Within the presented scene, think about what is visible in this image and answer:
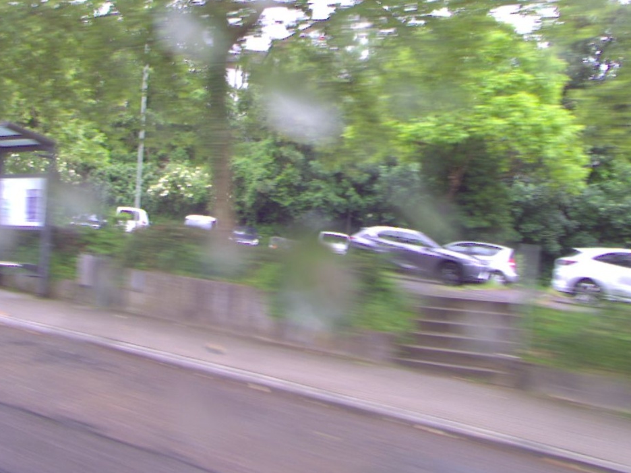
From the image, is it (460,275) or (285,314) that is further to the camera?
(460,275)

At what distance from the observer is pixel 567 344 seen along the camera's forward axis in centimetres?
861

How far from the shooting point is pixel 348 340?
9.49m

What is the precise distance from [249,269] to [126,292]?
2.31 m

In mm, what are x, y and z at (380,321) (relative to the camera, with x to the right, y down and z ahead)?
(896, 1158, 9482)

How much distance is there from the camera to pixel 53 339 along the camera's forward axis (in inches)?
346

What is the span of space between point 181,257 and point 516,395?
578 centimetres

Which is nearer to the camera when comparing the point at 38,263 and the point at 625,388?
the point at 625,388

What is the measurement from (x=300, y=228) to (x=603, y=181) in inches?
780

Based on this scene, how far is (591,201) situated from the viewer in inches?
1585

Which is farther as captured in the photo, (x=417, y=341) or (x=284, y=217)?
(x=284, y=217)

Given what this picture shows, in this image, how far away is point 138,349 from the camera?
8.42 metres

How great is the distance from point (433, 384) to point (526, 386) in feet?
3.72

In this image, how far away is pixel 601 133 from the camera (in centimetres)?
1334

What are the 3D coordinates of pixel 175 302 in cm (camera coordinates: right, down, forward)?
(-233, 105, 1089)

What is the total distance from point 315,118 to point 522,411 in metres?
9.94

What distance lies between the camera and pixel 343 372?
8.42m

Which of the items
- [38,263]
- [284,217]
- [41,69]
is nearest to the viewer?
[38,263]

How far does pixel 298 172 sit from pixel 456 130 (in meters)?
17.4

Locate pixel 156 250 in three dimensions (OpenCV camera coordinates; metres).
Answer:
(-2.79, 0.23, 11.45)

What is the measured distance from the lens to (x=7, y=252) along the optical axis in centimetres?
1331

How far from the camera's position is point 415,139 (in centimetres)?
2347

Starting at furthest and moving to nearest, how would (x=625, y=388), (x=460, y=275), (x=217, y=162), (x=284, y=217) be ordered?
(x=284, y=217), (x=460, y=275), (x=217, y=162), (x=625, y=388)
